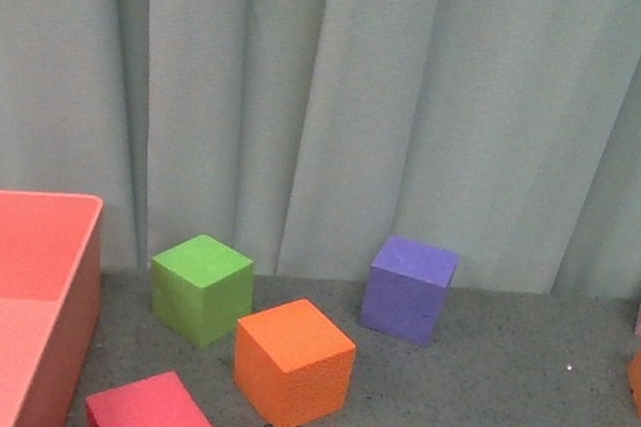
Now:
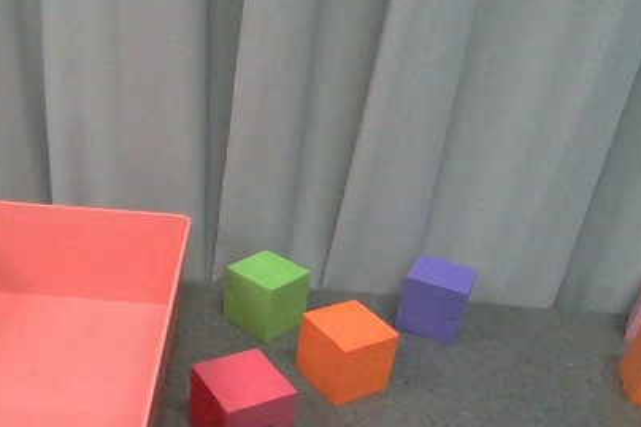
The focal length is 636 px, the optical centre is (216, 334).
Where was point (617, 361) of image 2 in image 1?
[625, 361]
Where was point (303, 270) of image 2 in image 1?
[246, 260]
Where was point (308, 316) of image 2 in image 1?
[244, 324]
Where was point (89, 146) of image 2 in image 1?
out of view
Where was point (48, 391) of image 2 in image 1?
out of view
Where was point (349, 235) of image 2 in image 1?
[306, 213]
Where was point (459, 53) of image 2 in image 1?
out of view
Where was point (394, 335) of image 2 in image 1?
[349, 347]
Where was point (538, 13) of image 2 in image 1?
out of view
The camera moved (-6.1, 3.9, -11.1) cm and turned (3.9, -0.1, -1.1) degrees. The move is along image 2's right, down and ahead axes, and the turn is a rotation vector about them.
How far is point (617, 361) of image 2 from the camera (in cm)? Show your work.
In image 1: (625, 361)
Lens distortion: small
With the camera's turn undone = (625, 361) rotated by (-3.9, 0.1, 1.1) degrees = (628, 413)
Parallax in y = 413 - 361 = 52 px
Pixels from centre = 413 - 334 = 79 px
Depth = (focal length * move down - pixels from centre * move ahead) / parallax = (636 * 3.9 - 79 * (-11.1)) / 52 = (2480.4 - (-876.9)) / 52 = 3357.3 / 52 = 64.6 cm
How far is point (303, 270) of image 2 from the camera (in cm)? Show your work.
In image 1: (246, 260)
Lens distortion: small
With the camera's turn undone = (246, 260) rotated by (-3.9, 0.1, 1.1) degrees = (248, 304)
Parallax in x = 248 - 303 = -55 px
Pixels from centre = 248 - 216 = 32 px
Depth = (focal length * move right - pixels from centre * move ahead) / parallax = (636 * (-6.1) - 32 * (-11.1)) / (-55) = (-3879.6 - (-355.2)) / (-55) = -3524.4 / (-55) = 64.1 cm
